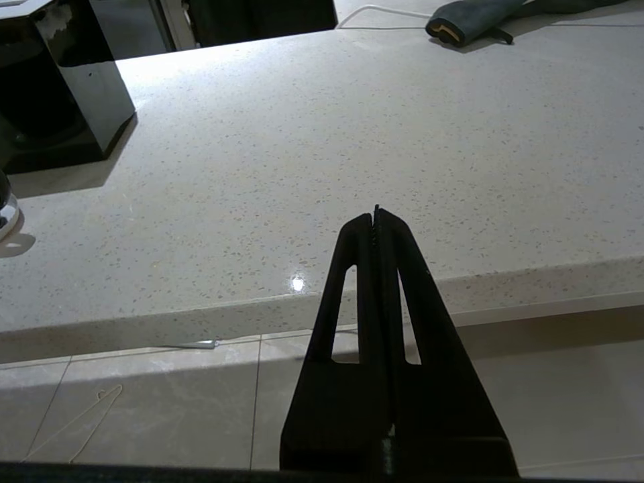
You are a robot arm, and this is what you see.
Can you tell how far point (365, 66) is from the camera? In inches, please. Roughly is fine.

approx. 23 in

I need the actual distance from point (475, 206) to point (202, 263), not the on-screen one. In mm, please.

approx. 228 mm

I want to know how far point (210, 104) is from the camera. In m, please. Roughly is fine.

approx. 0.57 m

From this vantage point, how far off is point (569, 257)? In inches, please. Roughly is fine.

approx. 12 in

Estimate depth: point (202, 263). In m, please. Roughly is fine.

approx. 0.35 m

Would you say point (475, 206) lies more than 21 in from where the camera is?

no

